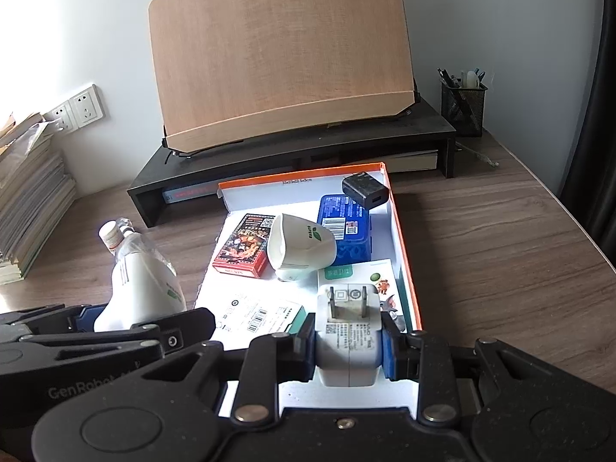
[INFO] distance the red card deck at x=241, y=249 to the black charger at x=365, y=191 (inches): 6.1
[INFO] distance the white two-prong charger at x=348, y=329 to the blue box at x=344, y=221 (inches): 9.3
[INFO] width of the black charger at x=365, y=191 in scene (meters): 0.052
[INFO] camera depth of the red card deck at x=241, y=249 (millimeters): 352
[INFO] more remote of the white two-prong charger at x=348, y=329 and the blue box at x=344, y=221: blue box
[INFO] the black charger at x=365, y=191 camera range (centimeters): 34.6
